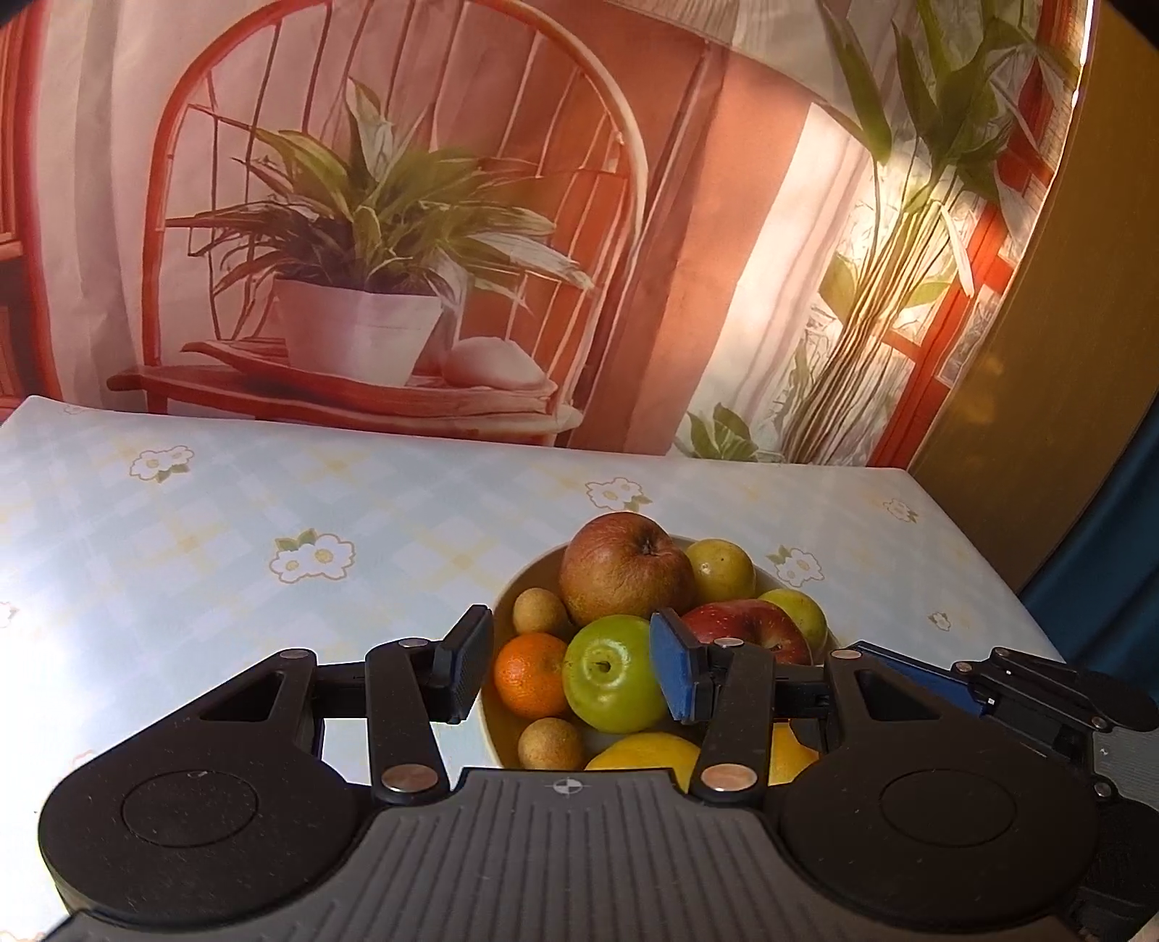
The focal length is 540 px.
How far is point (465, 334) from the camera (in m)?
0.42
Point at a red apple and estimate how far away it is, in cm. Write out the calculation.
Location: (621, 564)
Opposite edges: (559, 574), (686, 557)
Apparent span = √((686 − 559)² + (574 − 557)²) = 128 px
Actual span ≈ 5.8 cm
Depth = focal length × actual span ÷ apparent span = 540 × 5.8 ÷ 128 = 24.5 cm
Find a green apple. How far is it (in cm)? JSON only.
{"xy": [609, 682], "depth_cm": 18.0}
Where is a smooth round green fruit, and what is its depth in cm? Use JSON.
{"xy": [722, 567], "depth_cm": 26.4}
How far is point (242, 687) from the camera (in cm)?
7.5
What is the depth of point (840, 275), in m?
0.46
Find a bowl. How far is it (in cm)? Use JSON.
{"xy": [505, 727], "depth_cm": 19.4}
